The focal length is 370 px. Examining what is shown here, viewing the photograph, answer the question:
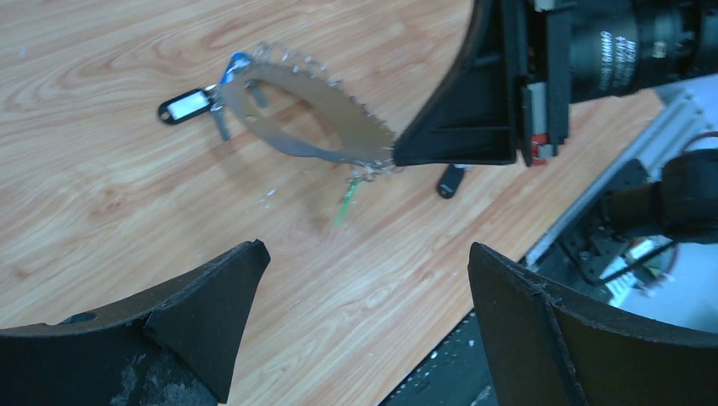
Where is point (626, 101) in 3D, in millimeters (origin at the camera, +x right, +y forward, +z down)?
(385, 535, -156)

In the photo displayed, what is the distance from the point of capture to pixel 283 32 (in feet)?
1.199

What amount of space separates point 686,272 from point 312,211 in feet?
1.728

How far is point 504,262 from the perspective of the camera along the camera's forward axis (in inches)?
4.70

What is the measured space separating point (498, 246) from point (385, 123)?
184mm

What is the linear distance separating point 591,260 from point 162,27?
517 millimetres

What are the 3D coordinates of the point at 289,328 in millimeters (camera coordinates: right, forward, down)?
(-66, 313, 105)

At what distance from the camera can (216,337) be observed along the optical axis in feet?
0.350

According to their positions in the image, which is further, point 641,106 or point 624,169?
point 641,106

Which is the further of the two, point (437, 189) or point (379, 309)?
point (437, 189)

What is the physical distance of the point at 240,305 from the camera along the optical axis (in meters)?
0.126

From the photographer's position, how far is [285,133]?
0.343m

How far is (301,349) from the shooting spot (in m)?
0.313

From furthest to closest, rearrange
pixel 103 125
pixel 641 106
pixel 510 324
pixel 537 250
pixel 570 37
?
pixel 641 106, pixel 537 250, pixel 103 125, pixel 570 37, pixel 510 324

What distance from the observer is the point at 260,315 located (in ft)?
1.010

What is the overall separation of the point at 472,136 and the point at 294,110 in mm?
191

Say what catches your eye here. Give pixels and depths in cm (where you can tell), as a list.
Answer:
- green-tagged key [347,201]: 35.0 cm
- keyring [314,118]
- black-and-white tag [184,107]: 31.5 cm

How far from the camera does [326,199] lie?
348mm
